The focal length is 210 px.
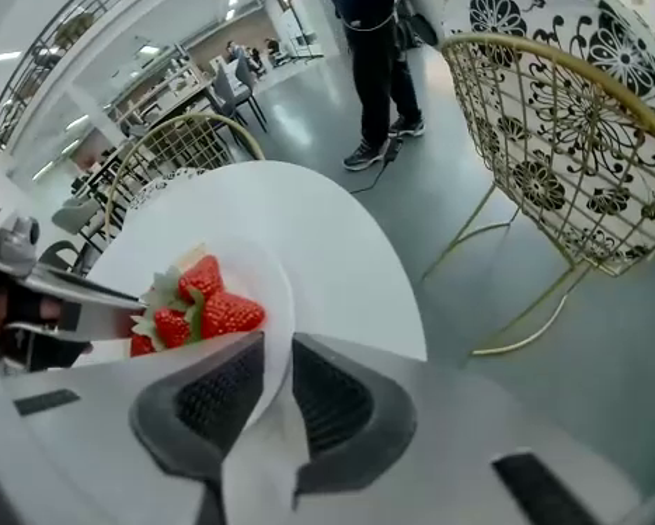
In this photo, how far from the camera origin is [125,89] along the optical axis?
195.1 cm

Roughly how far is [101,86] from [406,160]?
506.8 cm

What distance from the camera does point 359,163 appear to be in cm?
116.4

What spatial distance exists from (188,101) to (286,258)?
5.556ft

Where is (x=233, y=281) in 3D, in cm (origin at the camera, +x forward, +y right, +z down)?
(15.5, -7.2, 1.6)

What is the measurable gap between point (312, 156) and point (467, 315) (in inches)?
50.15

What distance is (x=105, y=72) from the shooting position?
4.855 feet

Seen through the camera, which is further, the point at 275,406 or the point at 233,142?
the point at 233,142

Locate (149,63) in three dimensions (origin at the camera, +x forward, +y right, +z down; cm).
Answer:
(190.9, -299.6, -353.9)

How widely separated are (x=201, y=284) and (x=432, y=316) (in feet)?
2.448

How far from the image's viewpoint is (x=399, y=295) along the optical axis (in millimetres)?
120

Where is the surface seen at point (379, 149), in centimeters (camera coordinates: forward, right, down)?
(115.3, 32.7, -64.6)

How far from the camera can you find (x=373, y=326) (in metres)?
0.115

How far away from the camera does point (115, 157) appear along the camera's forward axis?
140.4 cm

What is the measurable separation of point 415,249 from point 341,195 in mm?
744

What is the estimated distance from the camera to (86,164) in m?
1.167

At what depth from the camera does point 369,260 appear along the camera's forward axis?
0.443 feet

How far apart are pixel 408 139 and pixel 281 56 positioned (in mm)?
4626

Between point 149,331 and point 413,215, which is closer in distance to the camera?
point 149,331

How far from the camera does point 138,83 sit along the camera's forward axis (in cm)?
203.8

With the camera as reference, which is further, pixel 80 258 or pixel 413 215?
pixel 80 258

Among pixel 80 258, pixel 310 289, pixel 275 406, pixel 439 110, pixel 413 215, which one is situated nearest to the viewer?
pixel 275 406

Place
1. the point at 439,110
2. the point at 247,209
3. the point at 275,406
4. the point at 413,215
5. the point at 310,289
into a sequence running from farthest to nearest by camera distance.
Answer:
the point at 439,110
the point at 413,215
the point at 247,209
the point at 310,289
the point at 275,406
